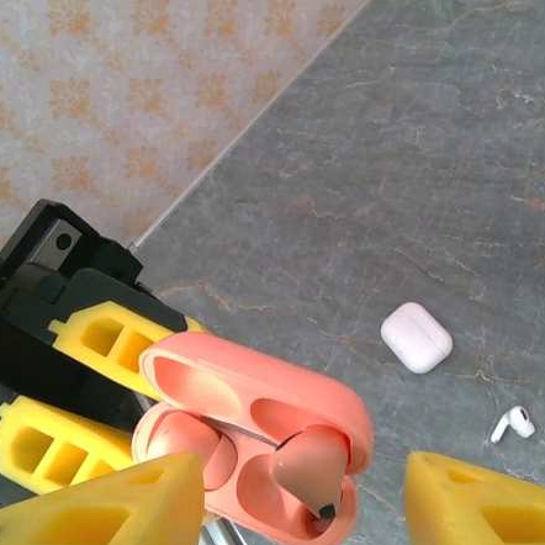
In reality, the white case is 5.7 centimetres wide.
